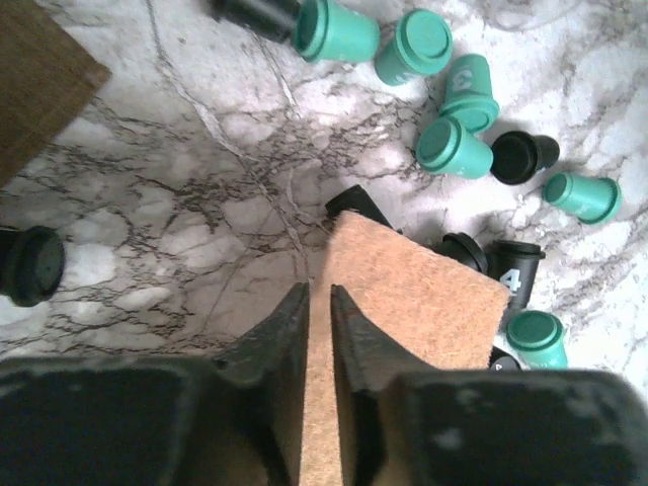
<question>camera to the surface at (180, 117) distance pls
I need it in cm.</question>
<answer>21.3 centimeters</answer>
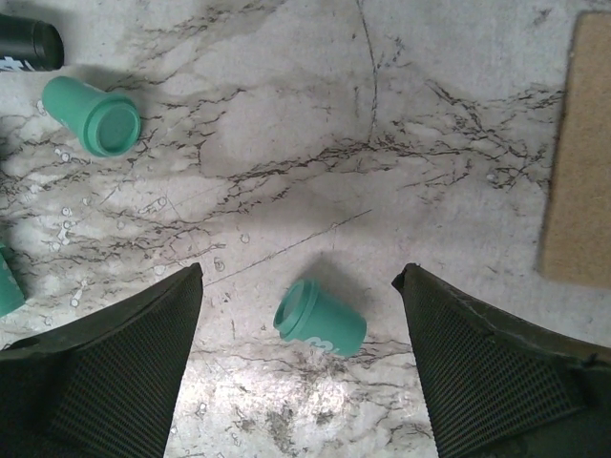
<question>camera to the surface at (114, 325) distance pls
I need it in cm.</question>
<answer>8.6 centimeters</answer>
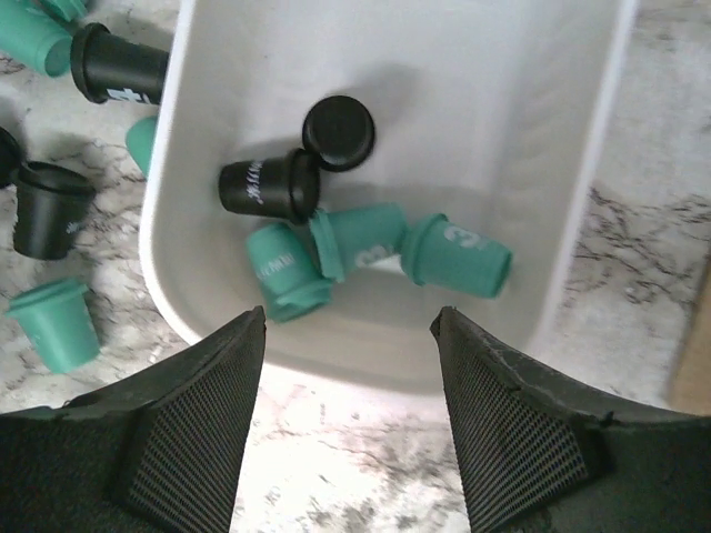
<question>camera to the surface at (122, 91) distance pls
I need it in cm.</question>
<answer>20.7 centimeters</answer>
